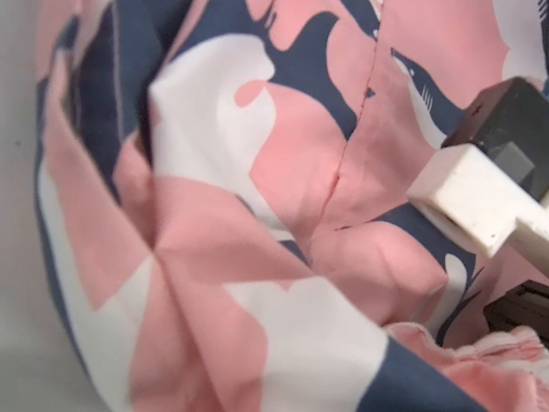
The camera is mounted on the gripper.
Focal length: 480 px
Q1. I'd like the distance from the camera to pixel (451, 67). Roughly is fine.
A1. about 0.22 m

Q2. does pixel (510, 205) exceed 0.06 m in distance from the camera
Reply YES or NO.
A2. YES

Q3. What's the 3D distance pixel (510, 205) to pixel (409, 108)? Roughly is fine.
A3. about 0.06 m

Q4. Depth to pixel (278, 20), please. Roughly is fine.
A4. about 0.16 m

